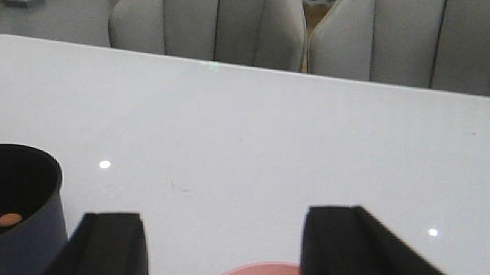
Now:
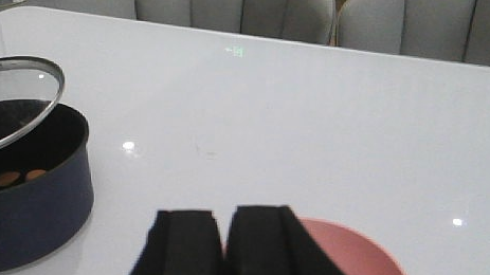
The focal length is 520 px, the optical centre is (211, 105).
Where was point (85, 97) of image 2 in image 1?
[57, 133]
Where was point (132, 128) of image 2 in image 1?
[107, 163]
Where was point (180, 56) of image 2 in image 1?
[154, 85]
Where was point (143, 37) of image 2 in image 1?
[117, 66]
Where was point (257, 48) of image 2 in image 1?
[231, 75]
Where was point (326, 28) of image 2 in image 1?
[298, 52]
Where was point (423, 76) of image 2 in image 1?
[392, 103]
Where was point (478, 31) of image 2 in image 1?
[444, 52]
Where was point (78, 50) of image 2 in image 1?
[52, 81]
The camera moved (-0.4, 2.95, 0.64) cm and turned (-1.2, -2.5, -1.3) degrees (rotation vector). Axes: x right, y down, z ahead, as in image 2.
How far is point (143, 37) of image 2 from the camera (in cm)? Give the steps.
In image 1: (117, 66)
Lens distortion: small
Without the rotation = (117, 66) rotated by (1.2, 2.5, 1.3) degrees = (141, 53)
Disparity in y = 53 − 37 = 16 px
Pixels from centre = 53 − 105 = -52 px
Depth = (focal length × move down − pixels from centre × move ahead) / disparity = (520 × 2.95 − (-52) × 0.64) / 16 = (1534 − (-33.28)) / 16 = 1567.28 / 16 = 98.0 cm
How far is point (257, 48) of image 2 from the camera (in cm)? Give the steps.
In image 1: (231, 75)
Lens distortion: small
Without the rotation = (231, 75) rotated by (1.2, 2.5, 1.3) degrees = (255, 65)
Disparity in y = 65 − 48 = 17 px
Pixels from centre = 65 − 105 = -40 px
Depth = (focal length × move down − pixels from centre × move ahead) / disparity = (520 × 2.95 − (-40) × 0.64) / 17 = (1534 − (-25.6)) / 17 = 1559.6 / 17 = 91.7 cm
